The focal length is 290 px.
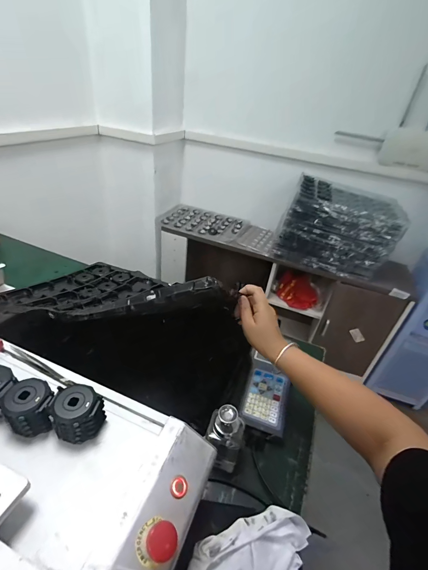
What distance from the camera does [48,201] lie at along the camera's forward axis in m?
1.517

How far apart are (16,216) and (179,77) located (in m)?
1.092

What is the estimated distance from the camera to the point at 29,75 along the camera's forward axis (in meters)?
1.315

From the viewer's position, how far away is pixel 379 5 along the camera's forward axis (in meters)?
1.086

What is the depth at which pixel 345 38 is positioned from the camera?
47.88 inches

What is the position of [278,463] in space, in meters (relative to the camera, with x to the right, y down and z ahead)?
(0.107, 0.296, 0.474)

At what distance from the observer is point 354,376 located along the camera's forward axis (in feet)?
4.817

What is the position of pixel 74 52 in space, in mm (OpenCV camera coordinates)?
(-640, -1069, 1315)

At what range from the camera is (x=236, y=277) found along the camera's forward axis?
70.57 inches

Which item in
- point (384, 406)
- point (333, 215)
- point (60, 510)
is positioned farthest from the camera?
point (333, 215)

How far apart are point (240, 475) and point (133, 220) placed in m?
1.325

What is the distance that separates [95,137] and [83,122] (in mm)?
75

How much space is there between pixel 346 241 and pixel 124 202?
109.0 cm

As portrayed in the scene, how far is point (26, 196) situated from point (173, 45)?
1.024 meters

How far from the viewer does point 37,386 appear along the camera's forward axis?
0.338 meters

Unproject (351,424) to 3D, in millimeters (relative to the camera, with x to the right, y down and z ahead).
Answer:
(201, 204, 416)

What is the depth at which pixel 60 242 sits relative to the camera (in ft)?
5.349

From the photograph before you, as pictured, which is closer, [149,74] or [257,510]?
[257,510]

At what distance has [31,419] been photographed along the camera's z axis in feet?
1.039

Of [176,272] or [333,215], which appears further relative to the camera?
[176,272]

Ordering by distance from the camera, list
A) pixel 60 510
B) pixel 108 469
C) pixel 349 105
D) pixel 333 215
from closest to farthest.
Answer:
pixel 60 510
pixel 108 469
pixel 333 215
pixel 349 105

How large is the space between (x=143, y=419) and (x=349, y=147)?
147.1 cm

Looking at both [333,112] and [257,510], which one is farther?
[333,112]
